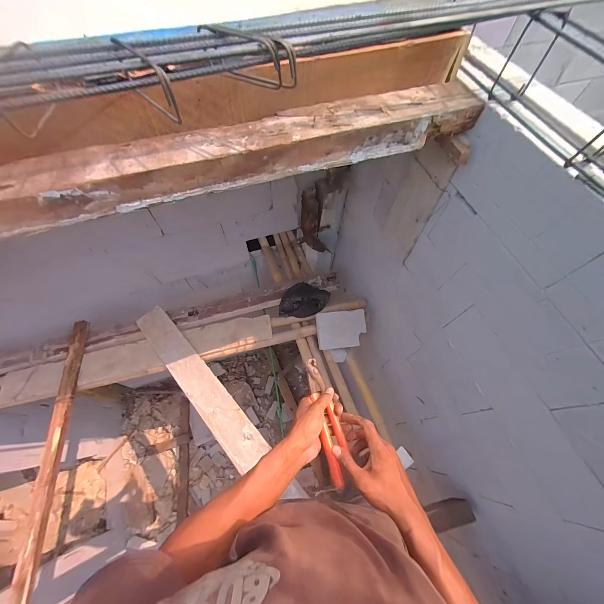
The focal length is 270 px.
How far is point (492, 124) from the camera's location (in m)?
0.616

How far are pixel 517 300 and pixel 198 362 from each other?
4.385 ft

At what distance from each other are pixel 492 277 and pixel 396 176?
48.3cm

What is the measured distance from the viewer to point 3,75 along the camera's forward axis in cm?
33.3

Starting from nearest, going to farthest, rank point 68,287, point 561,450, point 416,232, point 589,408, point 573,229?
point 573,229 → point 589,408 → point 561,450 → point 416,232 → point 68,287

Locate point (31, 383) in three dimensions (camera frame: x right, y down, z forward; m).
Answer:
(-1.393, 0.419, 1.398)

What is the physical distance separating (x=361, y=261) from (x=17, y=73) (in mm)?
1384

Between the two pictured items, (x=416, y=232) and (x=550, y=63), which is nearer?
(x=416, y=232)

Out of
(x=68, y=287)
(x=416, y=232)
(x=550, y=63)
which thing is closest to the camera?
(x=416, y=232)

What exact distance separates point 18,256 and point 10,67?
1434mm

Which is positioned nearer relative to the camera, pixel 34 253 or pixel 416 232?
pixel 416 232

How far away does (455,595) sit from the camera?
333mm

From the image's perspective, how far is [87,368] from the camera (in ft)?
4.626

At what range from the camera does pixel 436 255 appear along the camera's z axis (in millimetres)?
933

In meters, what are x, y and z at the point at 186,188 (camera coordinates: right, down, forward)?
(-0.237, -0.233, 0.554)

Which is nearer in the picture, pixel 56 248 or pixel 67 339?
pixel 56 248

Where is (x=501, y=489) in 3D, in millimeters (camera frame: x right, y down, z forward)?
(694, 653, 939)

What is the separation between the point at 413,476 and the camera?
4.577 feet

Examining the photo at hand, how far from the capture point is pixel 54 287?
1.554 m

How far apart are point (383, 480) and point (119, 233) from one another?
1542 mm

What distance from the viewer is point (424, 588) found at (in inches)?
10.22

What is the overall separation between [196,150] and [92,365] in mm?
1424

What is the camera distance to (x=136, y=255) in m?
1.511
